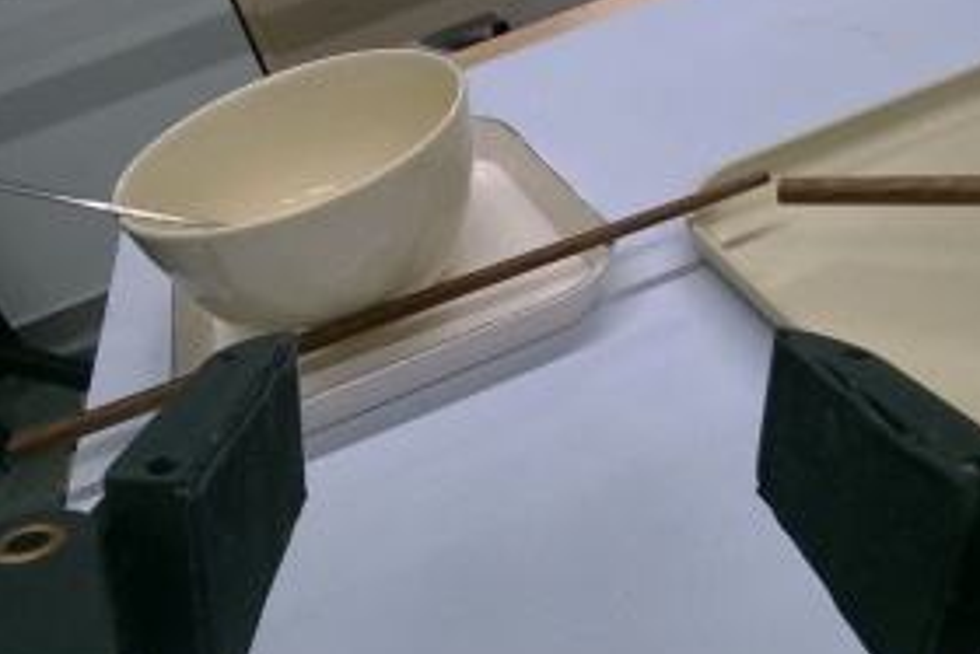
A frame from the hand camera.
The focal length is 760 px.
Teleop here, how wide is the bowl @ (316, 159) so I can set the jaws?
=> About 102 mm
